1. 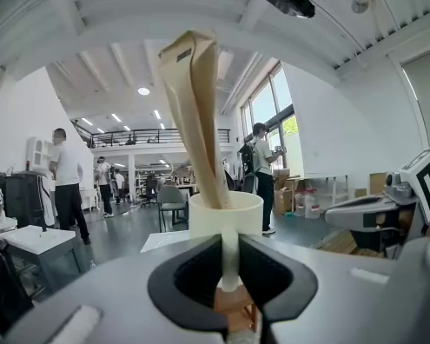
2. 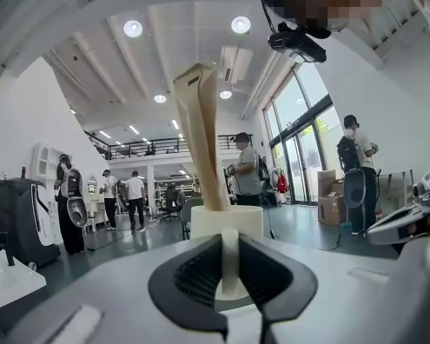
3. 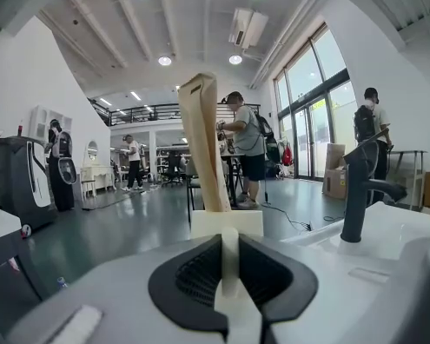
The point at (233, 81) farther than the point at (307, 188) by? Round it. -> 3.3m
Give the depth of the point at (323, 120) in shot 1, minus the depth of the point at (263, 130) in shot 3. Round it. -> 0.4m
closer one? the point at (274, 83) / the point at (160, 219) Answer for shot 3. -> the point at (160, 219)
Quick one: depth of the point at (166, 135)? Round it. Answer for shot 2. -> 8.2m
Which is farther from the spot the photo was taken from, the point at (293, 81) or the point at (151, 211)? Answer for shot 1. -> the point at (151, 211)
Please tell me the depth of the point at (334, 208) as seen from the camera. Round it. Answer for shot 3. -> 1.3m
